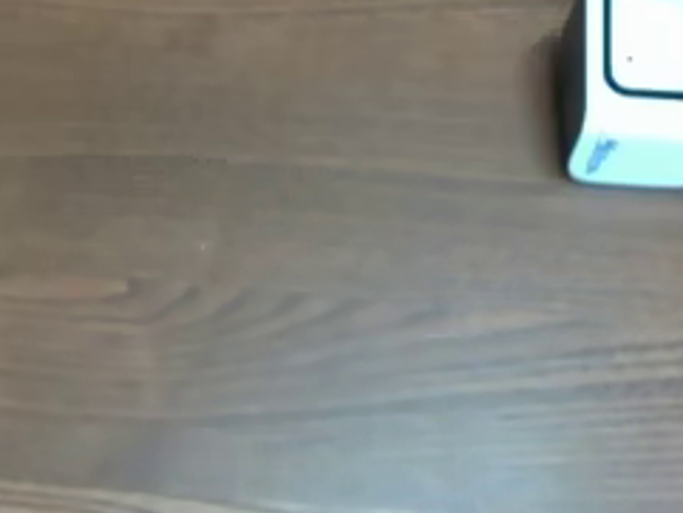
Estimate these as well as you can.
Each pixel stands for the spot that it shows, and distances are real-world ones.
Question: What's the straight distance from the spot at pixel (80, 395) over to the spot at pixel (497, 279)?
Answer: 255 millimetres

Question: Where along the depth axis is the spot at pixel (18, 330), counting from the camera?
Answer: 517 millimetres

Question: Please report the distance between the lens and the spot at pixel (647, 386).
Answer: 549 millimetres

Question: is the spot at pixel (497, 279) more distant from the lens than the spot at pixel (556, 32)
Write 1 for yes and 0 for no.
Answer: 0

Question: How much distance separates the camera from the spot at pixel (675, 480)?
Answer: 526 millimetres

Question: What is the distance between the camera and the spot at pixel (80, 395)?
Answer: 505 millimetres

